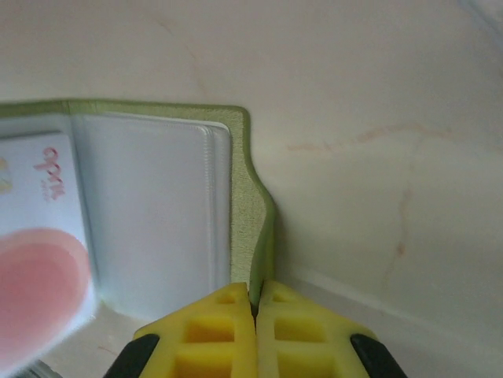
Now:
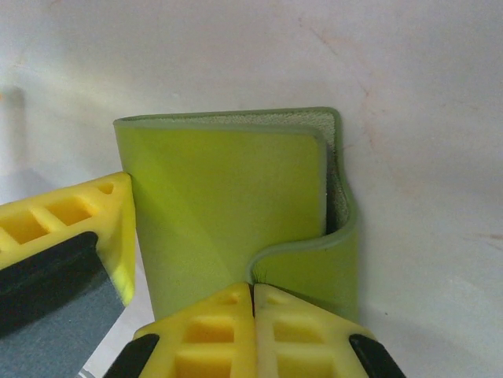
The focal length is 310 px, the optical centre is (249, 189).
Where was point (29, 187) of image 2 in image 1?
out of view
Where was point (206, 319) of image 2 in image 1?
moved
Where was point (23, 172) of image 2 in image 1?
out of view
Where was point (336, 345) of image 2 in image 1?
on the gripper
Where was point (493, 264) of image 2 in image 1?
[296, 169]
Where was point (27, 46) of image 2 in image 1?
out of view
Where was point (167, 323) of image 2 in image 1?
on the gripper
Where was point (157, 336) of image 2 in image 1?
on the gripper
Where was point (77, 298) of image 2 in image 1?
out of view
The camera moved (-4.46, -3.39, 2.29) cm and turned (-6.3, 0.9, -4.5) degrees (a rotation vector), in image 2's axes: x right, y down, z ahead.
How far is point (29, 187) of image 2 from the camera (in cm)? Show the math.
In image 1: out of view, so can't triangulate
Depth by eye ≈ 18.2 cm
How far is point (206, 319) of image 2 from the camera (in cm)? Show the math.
In image 1: it moved, so can't triangulate
Depth by eye ≈ 7.2 cm
